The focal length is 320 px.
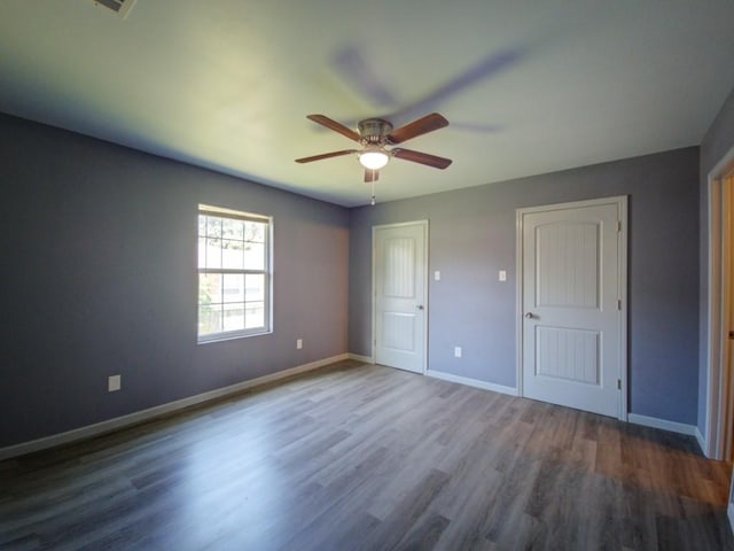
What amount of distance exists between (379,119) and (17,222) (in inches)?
107

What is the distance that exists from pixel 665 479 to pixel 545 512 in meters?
1.00

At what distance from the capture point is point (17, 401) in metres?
2.29

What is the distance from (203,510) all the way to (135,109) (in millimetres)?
2581

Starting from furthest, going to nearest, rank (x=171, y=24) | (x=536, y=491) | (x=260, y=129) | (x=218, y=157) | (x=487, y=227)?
(x=487, y=227) → (x=218, y=157) → (x=260, y=129) → (x=536, y=491) → (x=171, y=24)

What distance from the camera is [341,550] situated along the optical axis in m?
1.54

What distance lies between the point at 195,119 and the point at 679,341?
4302 mm

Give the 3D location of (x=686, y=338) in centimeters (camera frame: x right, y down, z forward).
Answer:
(271, 53, 268)

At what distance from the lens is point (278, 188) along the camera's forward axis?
404 centimetres

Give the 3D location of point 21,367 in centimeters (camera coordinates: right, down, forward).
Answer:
(-253, 68, 231)

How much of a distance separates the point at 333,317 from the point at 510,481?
3229 millimetres

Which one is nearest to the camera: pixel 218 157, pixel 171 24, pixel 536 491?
pixel 171 24

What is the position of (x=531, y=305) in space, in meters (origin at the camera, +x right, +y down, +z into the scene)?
(1.80, 0.33, 3.46)

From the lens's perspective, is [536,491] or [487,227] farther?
[487,227]

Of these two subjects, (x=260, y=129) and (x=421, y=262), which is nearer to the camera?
(x=260, y=129)

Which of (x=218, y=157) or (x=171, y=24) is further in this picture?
(x=218, y=157)

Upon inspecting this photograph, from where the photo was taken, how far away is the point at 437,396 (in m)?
3.53

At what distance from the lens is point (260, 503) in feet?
6.07

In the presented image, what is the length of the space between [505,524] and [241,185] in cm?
380

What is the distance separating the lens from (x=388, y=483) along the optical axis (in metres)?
2.04

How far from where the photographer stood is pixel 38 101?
2082 millimetres

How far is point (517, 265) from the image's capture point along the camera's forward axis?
3529mm

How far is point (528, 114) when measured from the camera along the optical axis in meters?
2.15
